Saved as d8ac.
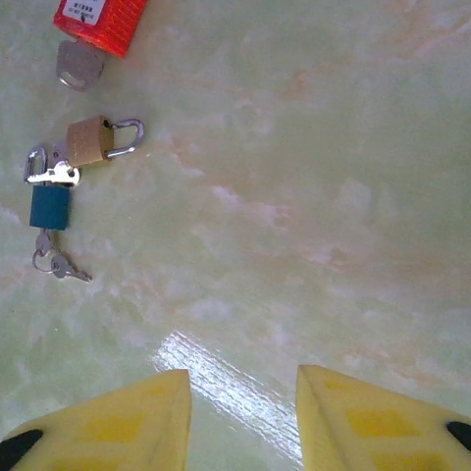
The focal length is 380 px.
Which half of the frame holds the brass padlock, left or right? left
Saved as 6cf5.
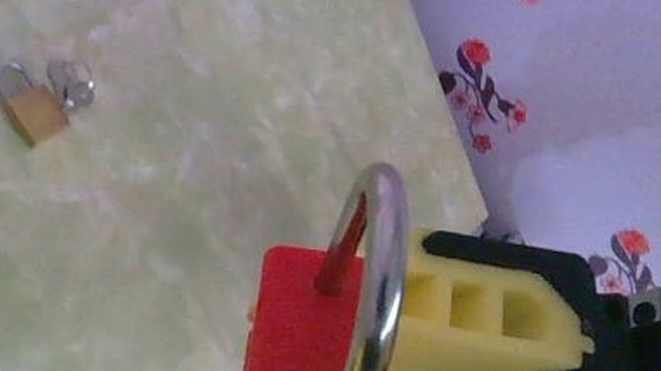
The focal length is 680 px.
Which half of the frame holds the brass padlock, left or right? left
